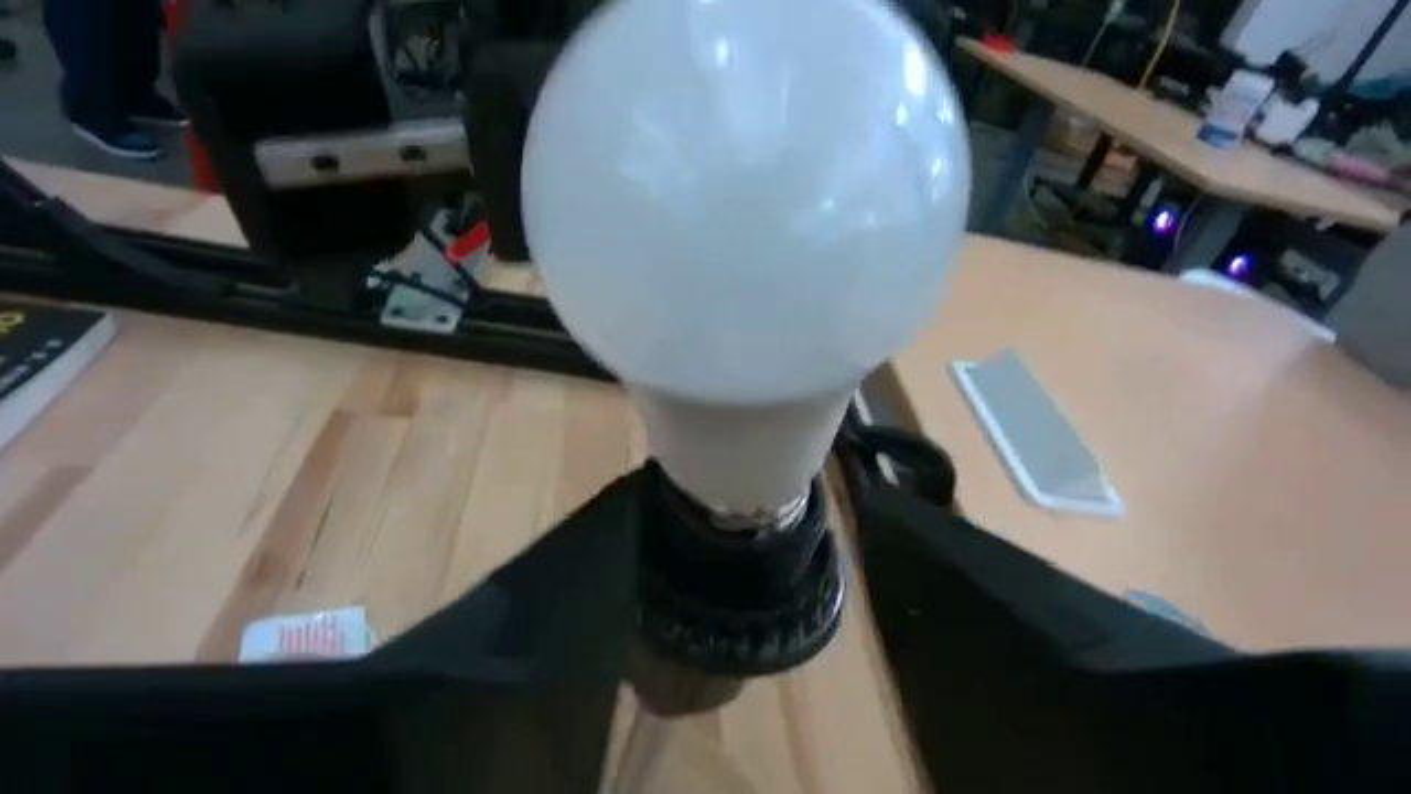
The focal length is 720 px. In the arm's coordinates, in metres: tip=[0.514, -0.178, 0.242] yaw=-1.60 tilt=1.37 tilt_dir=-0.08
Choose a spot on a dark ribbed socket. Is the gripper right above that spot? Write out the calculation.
Dark ribbed socket: at (735, 578)
Going straight down, the gripper lands at: (771, 511)
Gap right in the picture ~ -0.001 m
Gap up in the picture ~ 0.002 m
Picture right, in the arm's axes = (cos(yaw), sin(yaw)) = (cos(-1.60), sin(-1.60)) = (-0.029, -1.000)
Picture up, in the arm's axes = (-sin(yaw), cos(yaw)) = (1.000, -0.029)
Move = gap right * picture right + gap up * picture up = -0.001 * (-0.029, -1.000) + 0.002 * (1.000, -0.029) = (0.002, 0.001) m
New position = tip + move = (0.514, -0.178) + (0.002, 0.001) = (0.516, -0.177) m
Length of the move = sqrt(0.002**2 + 0.001**2) = 0.002 m
Lined up (within 0.02 m)? 0.002 < 0.02, so yes
